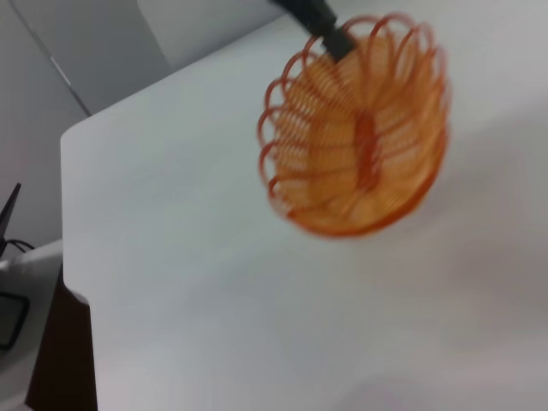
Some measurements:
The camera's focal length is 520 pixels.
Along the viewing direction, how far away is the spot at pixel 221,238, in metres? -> 0.449
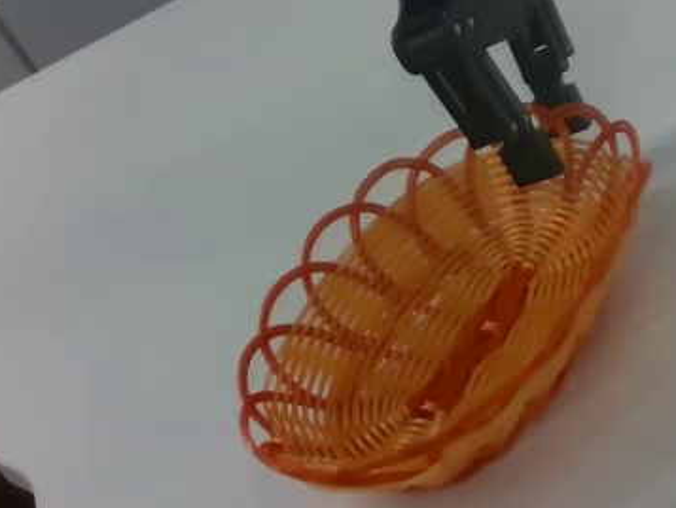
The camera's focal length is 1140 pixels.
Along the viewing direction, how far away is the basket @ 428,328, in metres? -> 0.415
